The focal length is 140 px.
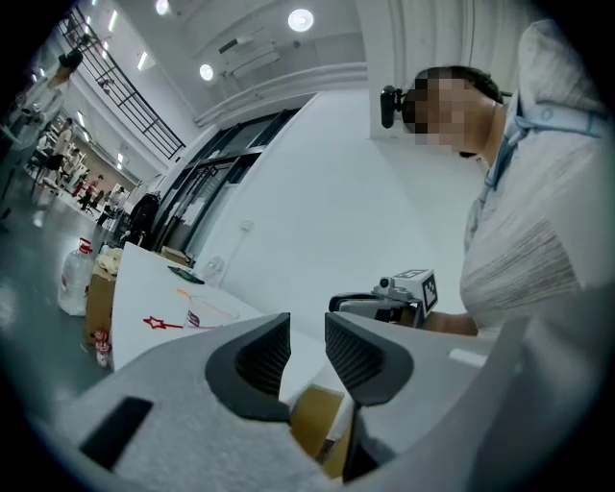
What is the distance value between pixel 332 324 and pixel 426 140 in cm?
180.0

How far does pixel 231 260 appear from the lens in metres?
1.016

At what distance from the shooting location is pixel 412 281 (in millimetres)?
203

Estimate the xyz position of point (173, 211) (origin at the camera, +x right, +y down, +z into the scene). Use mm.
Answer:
(-2636, -617, 2228)

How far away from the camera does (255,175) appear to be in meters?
1.369

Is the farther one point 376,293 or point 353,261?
point 353,261

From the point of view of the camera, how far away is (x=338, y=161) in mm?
1144

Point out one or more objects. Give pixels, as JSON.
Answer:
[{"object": "cup", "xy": [213, 312]}, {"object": "red star", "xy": [157, 323]}]

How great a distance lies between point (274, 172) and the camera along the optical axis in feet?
4.280

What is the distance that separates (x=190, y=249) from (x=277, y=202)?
161.9 centimetres

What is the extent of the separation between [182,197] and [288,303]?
3.285 meters

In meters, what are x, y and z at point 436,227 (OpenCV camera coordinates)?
(0.811, -0.101, 0.738)

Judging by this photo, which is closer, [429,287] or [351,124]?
[429,287]

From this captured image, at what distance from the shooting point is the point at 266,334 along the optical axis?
79mm

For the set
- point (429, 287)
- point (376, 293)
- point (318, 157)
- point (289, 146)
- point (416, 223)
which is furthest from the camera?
point (289, 146)

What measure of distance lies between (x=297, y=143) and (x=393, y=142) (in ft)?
3.259

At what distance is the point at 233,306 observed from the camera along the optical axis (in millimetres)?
592

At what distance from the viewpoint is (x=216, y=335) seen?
67 mm
